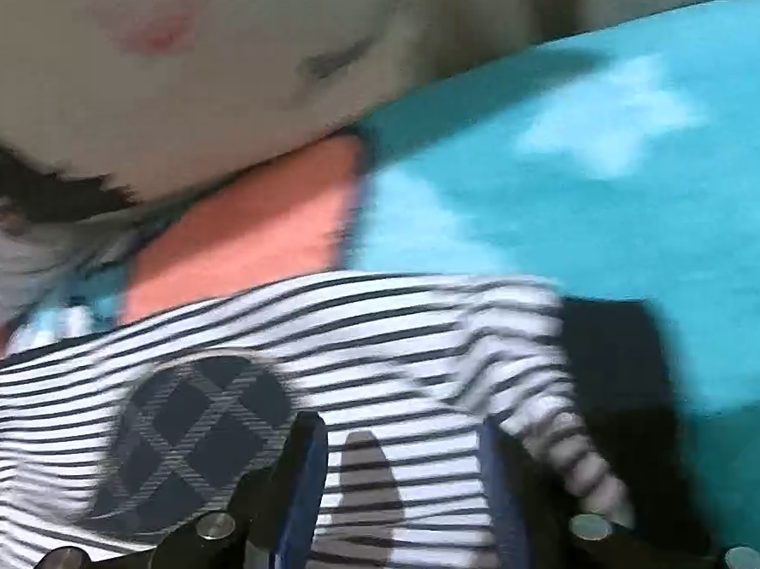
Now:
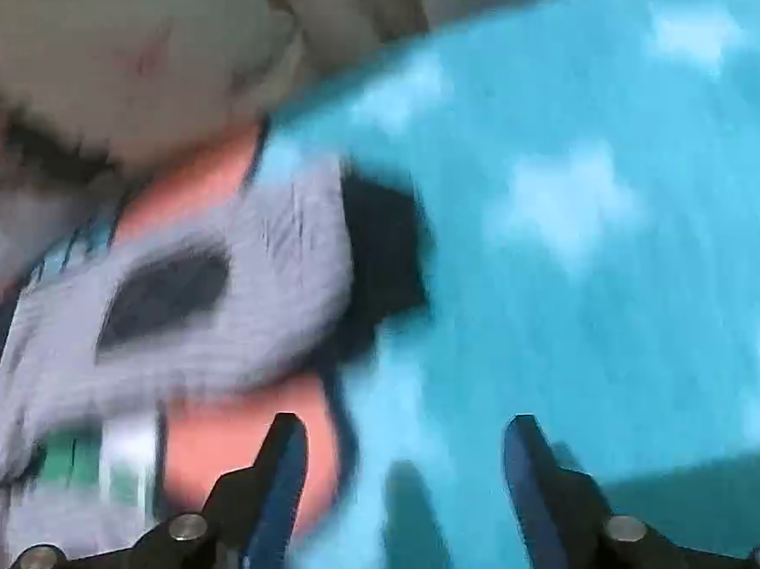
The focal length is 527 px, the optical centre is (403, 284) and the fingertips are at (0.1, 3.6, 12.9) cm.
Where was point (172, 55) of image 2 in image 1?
[209, 23]
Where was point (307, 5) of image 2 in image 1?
out of view
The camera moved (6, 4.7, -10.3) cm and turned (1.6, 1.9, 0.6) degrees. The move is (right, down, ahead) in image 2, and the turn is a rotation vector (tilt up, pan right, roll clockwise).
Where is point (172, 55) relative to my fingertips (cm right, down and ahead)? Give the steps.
Same point in image 1: (209, 23)
Lens distortion: too large to triangulate
Depth by eye ≈ 24.5 cm
Right of the camera ≈ -12.5 cm
Down from the camera ≈ -12.4 cm
Offset = (right, down, depth) - fingertips = (-12.5, -12.4, 24.5) - (0.1, 3.6, 12.9) = (-12.6, -16.0, 11.6) cm
Between the fingers? no
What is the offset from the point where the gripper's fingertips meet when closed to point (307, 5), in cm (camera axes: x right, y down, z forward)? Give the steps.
Same point in image 1: out of view, so can't triangulate
Depth by eye ≈ 27.2 cm
Right of the camera ≈ -5.6 cm
Down from the camera ≈ -16.3 cm
Offset = (right, down, depth) - fingertips = (-5.6, -16.3, 27.2) - (0.1, 3.6, 12.9) = (-5.7, -19.9, 14.3) cm
Between the fingers? no
